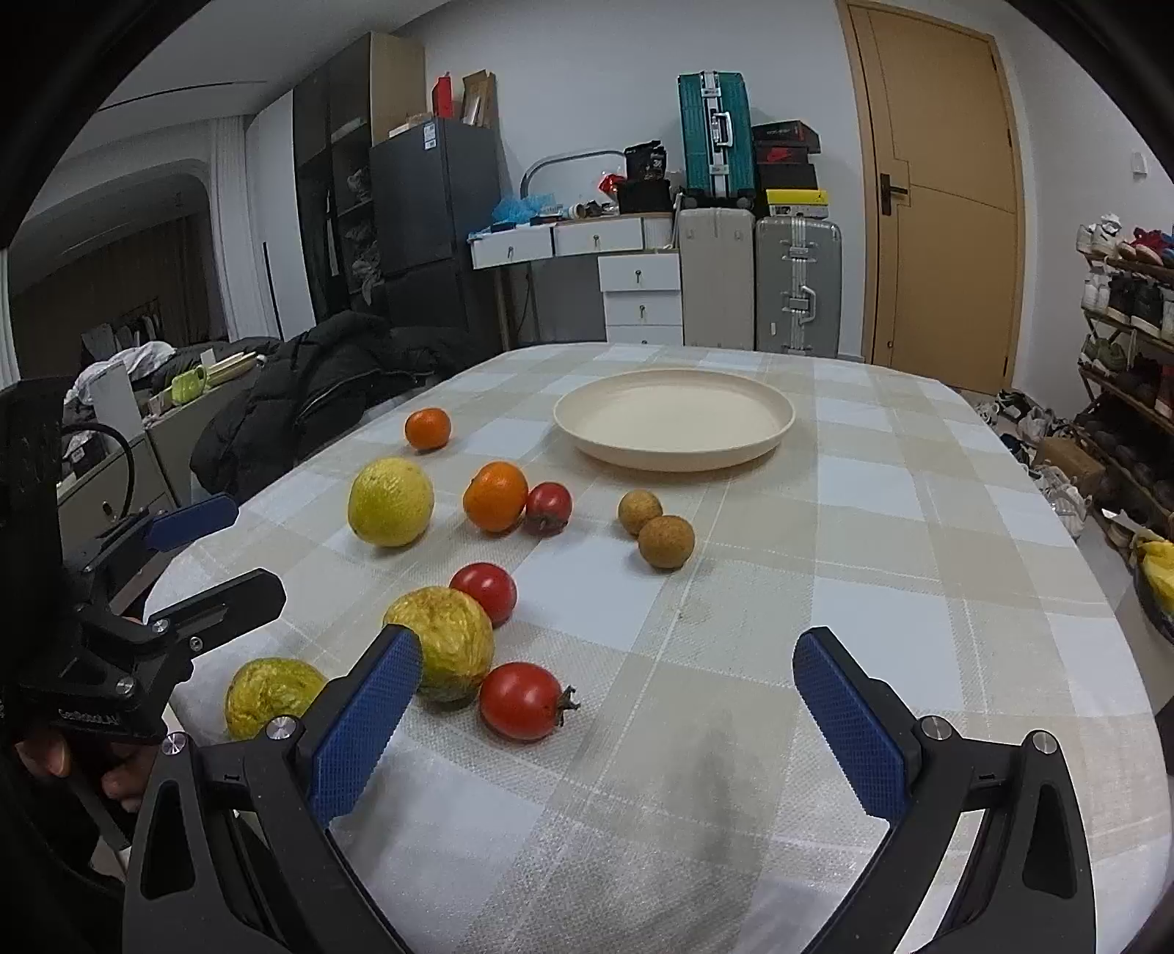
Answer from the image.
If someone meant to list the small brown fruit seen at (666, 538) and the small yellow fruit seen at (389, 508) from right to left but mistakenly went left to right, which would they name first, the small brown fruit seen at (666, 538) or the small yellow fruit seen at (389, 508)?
the small yellow fruit
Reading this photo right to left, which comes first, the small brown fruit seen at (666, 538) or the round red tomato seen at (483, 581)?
the small brown fruit
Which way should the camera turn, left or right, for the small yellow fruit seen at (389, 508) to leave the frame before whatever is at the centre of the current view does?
right
